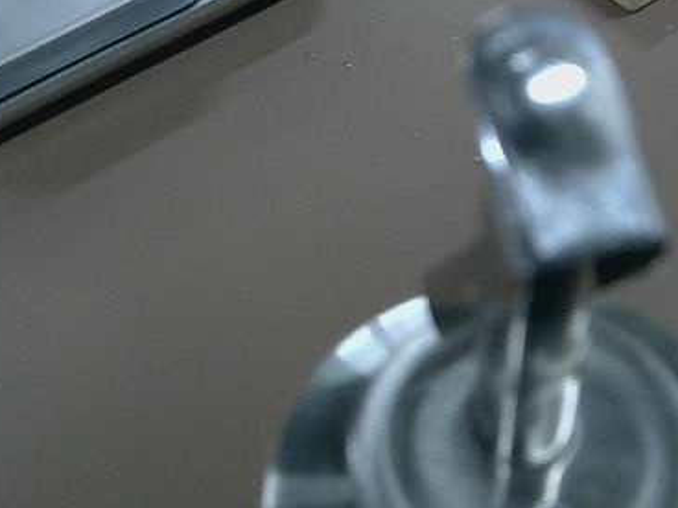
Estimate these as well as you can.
How far off is point (x=441, y=203) from whoever took this picture (millimeters)? Leave out the unit.

311

How far off is point (x=382, y=483) from whoever took this picture (millimeters)? Leave out the unit.

142

How far off is point (x=632, y=253) from whoever took this picture (millimeters)? Leave out the unit.

114

